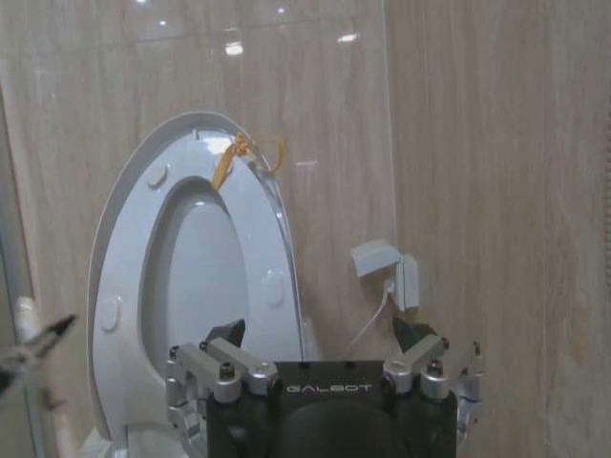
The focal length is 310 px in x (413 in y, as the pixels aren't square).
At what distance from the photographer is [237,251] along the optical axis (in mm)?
617

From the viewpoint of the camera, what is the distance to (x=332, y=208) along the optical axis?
886mm

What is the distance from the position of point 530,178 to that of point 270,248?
40.2cm

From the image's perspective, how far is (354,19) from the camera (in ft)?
2.876

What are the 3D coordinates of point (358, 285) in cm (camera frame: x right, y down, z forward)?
(14.2, 11.3, 88.6)

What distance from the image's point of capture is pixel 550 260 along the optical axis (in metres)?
0.378

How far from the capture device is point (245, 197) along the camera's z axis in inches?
23.22

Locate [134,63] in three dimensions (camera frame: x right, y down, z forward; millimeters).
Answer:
(-483, -352, 847)

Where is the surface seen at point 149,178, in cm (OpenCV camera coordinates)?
(-31.2, -8.0, 60.1)

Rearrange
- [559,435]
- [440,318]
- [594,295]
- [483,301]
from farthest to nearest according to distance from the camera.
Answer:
1. [440,318]
2. [483,301]
3. [559,435]
4. [594,295]

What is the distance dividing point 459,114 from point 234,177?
43.0 cm

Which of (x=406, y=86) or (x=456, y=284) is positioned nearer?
(x=456, y=284)

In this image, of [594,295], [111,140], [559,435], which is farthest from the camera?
[111,140]

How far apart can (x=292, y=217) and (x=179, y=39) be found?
1.583 feet

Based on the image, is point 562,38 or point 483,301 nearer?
point 562,38

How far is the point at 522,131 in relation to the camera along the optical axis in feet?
1.341

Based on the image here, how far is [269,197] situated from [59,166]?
26.99 inches

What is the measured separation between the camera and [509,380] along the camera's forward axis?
47.7 cm

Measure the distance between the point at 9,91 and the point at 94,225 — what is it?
34.6 centimetres

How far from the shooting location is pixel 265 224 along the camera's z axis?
0.576m

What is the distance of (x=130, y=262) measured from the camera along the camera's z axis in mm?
572

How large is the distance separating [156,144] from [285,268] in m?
0.341

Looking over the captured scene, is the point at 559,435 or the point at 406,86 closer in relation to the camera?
the point at 559,435
